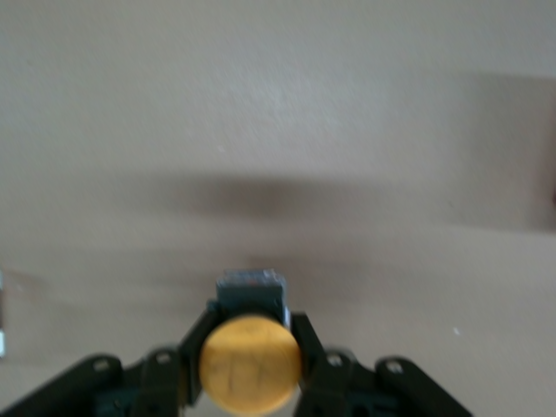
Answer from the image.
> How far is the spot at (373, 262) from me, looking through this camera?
Estimated at 26.1 cm.
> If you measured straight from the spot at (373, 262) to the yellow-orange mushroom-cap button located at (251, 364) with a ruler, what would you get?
That's roughly 16.1 cm.
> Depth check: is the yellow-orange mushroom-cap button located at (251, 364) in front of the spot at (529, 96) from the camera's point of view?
yep
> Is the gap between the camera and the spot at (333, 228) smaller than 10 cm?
nope
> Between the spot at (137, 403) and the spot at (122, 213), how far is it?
Looks like 18.9 cm.
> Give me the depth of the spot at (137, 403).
The depth is 8.9 cm.
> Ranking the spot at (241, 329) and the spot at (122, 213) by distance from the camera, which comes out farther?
Farther: the spot at (122, 213)
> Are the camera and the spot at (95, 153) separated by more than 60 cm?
nope
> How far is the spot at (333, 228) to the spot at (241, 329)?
Just about 14.4 cm.
